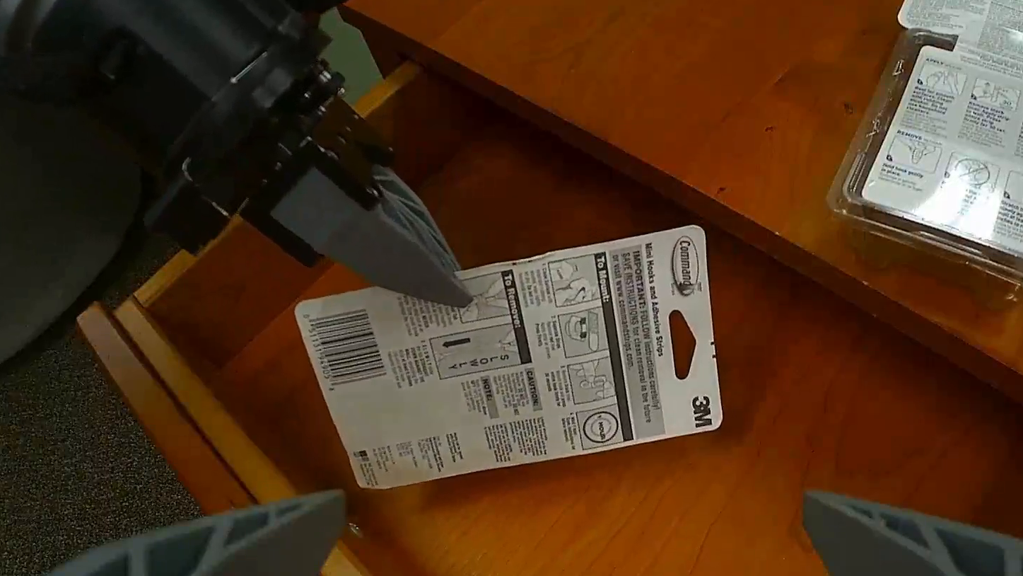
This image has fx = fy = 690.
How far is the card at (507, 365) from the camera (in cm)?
29.9
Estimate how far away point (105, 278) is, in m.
1.16
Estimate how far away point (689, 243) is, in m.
0.28
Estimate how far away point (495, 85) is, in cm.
34.8
